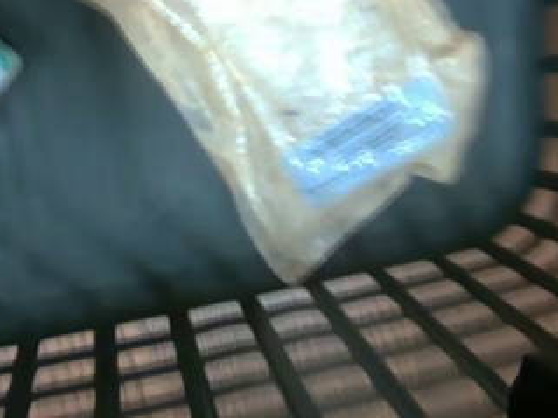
**Question:** At what distance from the camera does pixel (368, 46) appear in cm? Answer in a sentence.
**Answer:** I'd say 26 cm.

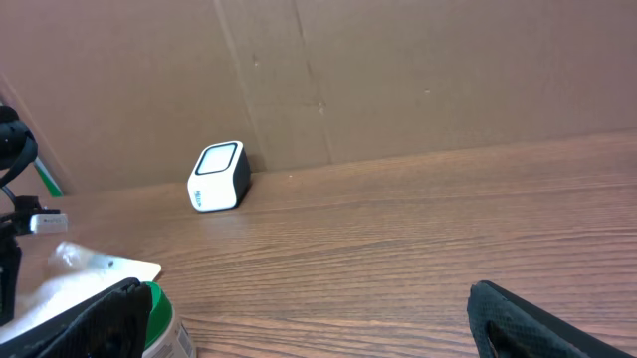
**Question:** At what distance from the camera does pixel (330, 231) appear in cm? Answer in a sentence.
**Answer:** I'd say 45 cm.

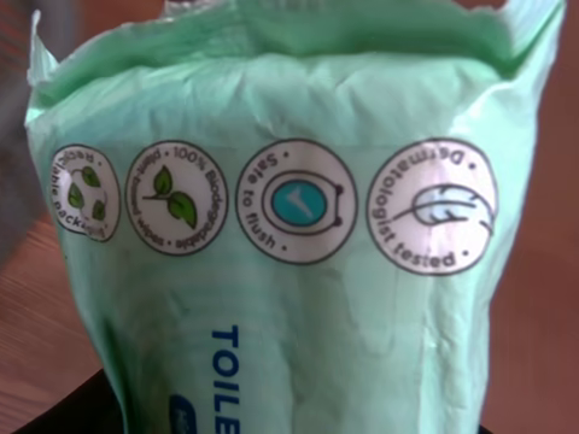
**Question:** At what distance from the camera does pixel (6, 257) appear in cm? Answer in a sentence.
**Answer:** I'd say 42 cm.

